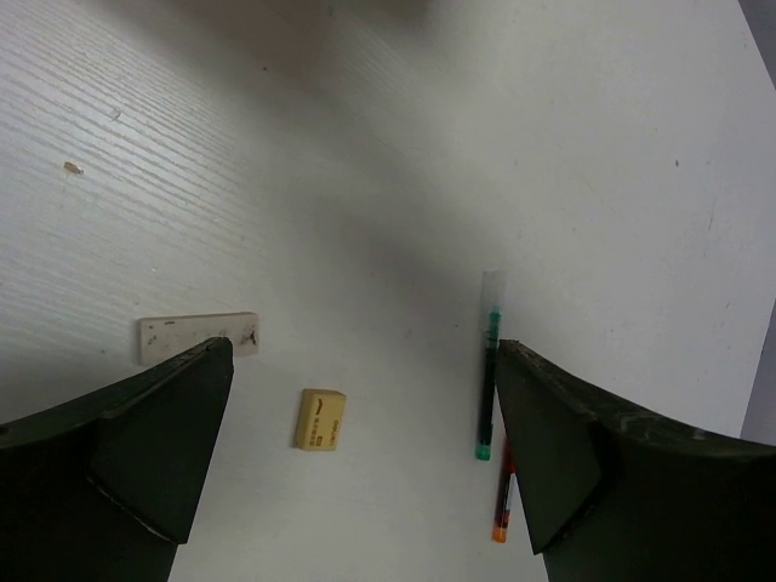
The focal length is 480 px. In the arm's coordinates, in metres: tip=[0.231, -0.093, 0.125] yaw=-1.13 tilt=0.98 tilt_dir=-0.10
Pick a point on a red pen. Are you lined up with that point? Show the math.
Red pen: pixel (502, 518)
Going straight down, the gripper lands at: (239, 313)
Error right in the picture ≈ 0.211 m
Error up in the picture ≈ -0.180 m
Picture right, in the arm's axes = (cos(yaw), sin(yaw)) = (cos(-1.13), sin(-1.13)) = (0.427, -0.904)
Picture up, in the arm's axes = (-sin(yaw), cos(yaw)) = (0.904, 0.427)
Move = error right × picture right + error up × picture up = 0.211 × (0.427, -0.904) + (-0.180) × (0.904, 0.427) = (-0.073, -0.268) m
Goal = tip + move = (0.231, -0.093) + (-0.073, -0.268) = (0.158, -0.361) m
Distance to move = √((-0.073)² + (-0.268)²) = 0.278 m
Lined up (within 0.02 m)? 0.278 ≥ 0.02, so no
